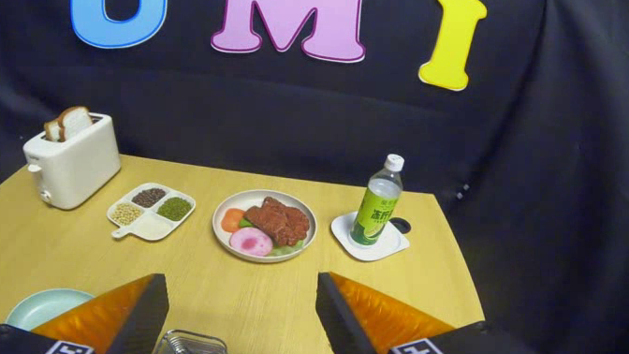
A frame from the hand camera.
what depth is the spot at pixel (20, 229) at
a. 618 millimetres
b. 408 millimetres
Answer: b
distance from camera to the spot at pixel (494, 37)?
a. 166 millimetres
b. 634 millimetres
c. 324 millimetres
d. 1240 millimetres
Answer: b
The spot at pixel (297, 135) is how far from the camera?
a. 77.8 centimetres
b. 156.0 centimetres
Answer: a
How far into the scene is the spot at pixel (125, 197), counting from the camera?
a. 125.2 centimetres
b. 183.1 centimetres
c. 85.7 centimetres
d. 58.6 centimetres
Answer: d
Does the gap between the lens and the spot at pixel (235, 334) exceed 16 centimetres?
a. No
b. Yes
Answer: b
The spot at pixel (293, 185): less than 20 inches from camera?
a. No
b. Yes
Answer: a
